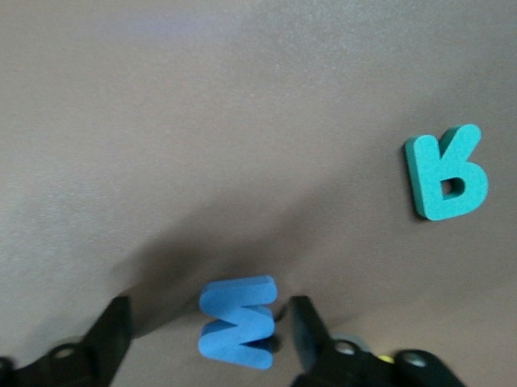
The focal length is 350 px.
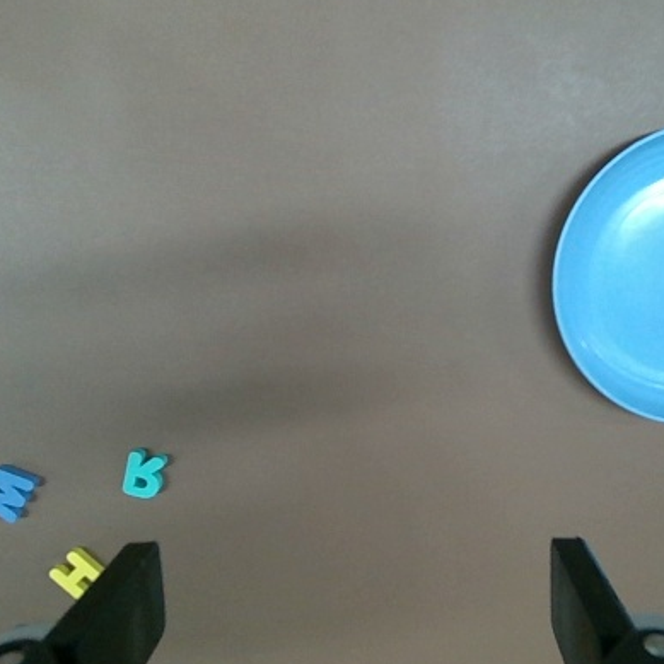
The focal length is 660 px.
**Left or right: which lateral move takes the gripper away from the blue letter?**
right

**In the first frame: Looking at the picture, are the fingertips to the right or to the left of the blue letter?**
left

